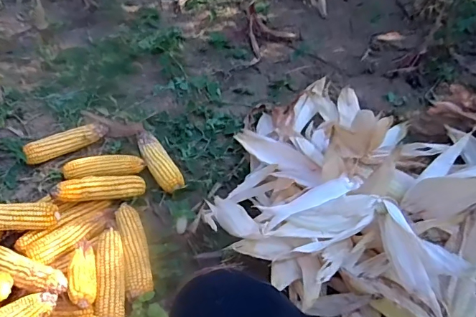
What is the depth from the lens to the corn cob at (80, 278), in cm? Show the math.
Edges: (82, 240), (82, 308)
Real size parallel to the image plane ≈ 12.2 cm
Apparent size = 308 - 240 = 68 px
Focal length ≈ 430 px
Distance = focal length × real size / apparent size = 430 × 12.2 / 68 = 77.1 cm
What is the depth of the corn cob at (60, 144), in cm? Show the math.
Edges: (25, 156), (107, 129)
Real size parallel to the image plane ≈ 21.4 cm
Apparent size = √((107 - 25)² + (156 - 129)²) = 86 px
Distance = focal length × real size / apparent size = 430 × 21.4 / 86 = 107.0 cm
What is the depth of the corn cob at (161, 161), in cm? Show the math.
Edges: (138, 133), (178, 189)
Real size parallel to the image plane ≈ 16.3 cm
Apparent size = √((178 - 138)² + (189 - 133)²) = 69 px
Distance = focal length × real size / apparent size = 430 × 16.3 / 69 = 101.6 cm
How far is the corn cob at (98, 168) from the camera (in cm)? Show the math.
Edges: (61, 169), (144, 162)
Real size parallel to the image plane ≈ 19.1 cm
Apparent size = √((144 - 61)² + (169 - 162)²) = 83 px
Distance = focal length × real size / apparent size = 430 × 19.1 / 83 = 99.0 cm
